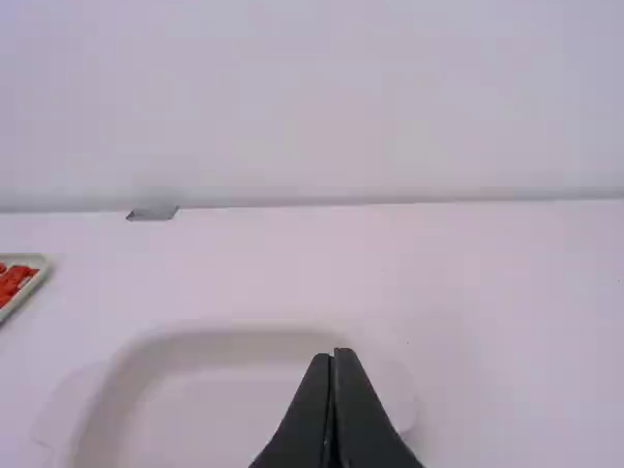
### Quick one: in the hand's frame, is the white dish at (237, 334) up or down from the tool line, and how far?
The gripper should go 15.3 centimeters down.

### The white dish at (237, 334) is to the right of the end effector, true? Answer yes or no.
no

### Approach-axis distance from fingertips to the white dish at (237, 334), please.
18.8 centimeters from the fingertips.

